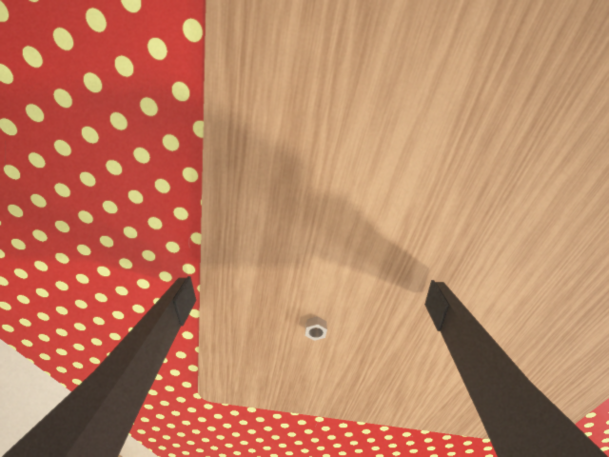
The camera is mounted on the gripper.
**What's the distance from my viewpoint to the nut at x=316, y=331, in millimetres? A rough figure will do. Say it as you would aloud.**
one hundred thirty-six millimetres

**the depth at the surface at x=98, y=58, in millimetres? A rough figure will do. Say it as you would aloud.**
eighty-five millimetres

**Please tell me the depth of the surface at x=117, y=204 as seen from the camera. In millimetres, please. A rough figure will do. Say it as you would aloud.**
one hundred nine millimetres

